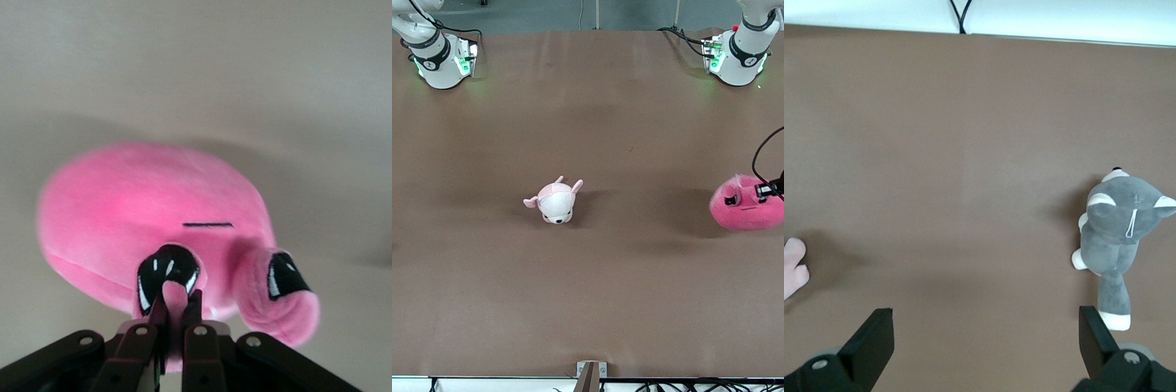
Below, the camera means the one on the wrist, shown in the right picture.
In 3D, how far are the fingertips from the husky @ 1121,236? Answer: 39.1 cm
